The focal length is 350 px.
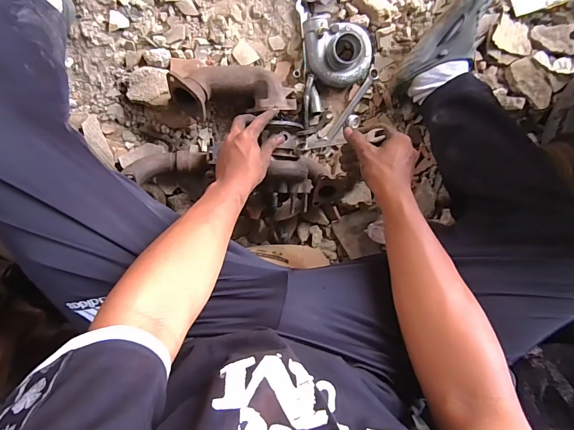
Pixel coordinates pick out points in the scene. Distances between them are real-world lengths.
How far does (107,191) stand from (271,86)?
388 mm

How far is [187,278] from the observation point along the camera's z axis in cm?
35.3

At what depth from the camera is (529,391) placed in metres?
0.51

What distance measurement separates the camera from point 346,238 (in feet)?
2.60

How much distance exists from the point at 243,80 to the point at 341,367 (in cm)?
54.6

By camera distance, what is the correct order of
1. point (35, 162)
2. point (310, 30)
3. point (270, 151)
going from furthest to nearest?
1. point (310, 30)
2. point (270, 151)
3. point (35, 162)

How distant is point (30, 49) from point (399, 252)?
0.59m

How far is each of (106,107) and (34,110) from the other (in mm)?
333

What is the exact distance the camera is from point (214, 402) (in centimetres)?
24.2

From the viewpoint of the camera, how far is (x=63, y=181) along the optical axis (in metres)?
0.36

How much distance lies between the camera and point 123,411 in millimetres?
219

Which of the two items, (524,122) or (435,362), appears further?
(524,122)

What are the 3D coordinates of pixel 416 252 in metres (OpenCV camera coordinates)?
(0.157, 0.045, 0.439)

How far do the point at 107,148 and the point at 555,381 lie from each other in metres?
0.85

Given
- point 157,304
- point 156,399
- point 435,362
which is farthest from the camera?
point 435,362

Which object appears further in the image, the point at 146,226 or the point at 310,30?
the point at 310,30

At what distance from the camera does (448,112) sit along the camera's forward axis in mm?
673

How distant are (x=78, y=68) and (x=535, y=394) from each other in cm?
96.0

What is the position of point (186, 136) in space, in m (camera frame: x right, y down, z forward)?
(-0.215, -0.167, 0.735)

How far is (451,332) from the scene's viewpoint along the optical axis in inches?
15.29

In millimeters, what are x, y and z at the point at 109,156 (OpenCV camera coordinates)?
(-375, -122, 714)

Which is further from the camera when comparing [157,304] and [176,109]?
[176,109]

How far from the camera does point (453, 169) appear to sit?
2.104ft
